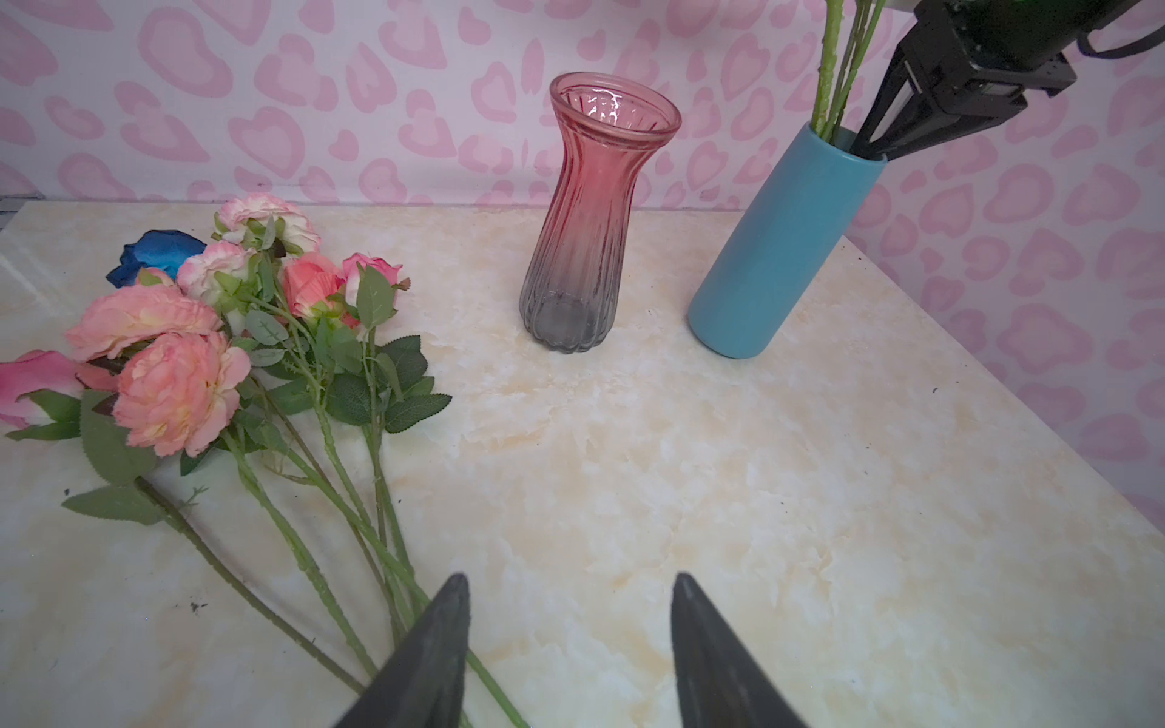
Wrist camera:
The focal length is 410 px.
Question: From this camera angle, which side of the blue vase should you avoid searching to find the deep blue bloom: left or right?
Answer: right

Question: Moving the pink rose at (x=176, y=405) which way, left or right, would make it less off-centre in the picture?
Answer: right

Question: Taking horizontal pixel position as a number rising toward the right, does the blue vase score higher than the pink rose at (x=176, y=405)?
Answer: yes

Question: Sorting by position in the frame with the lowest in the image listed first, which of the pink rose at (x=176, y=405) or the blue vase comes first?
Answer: the pink rose

